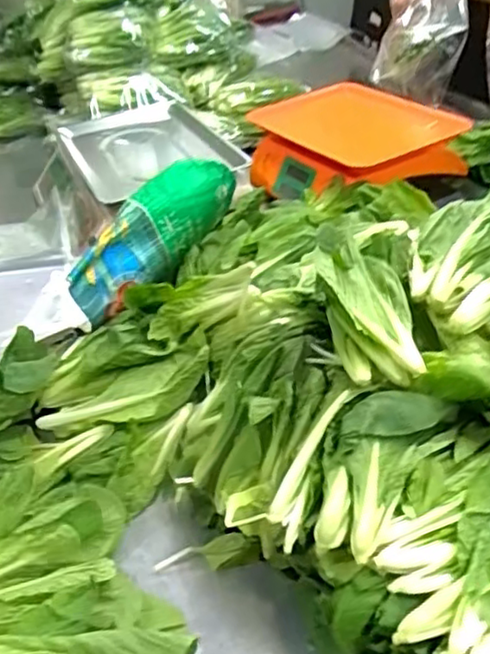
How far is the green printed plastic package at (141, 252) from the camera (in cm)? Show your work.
Opposite edges: (219, 161), (87, 319)
Physical size ≈ 25.7 cm
Apparent size = √((219 - 87)² + (319 - 161)²) = 206 px
Focal length ≈ 650 px
Distance = focal length · physical size / apparent size = 650 · 25.7 / 206 = 81.1 cm
